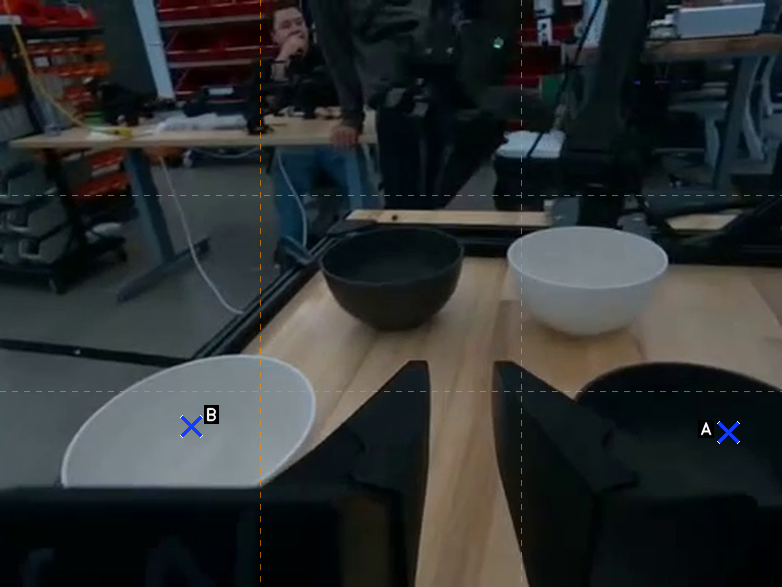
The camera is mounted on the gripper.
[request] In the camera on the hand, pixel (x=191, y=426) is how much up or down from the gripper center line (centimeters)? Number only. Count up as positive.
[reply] -16.3
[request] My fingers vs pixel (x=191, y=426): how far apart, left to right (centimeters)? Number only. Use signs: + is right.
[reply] -18.0
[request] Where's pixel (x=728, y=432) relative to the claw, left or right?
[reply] right
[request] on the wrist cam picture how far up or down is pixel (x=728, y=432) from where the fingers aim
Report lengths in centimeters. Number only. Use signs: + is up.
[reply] -14.1
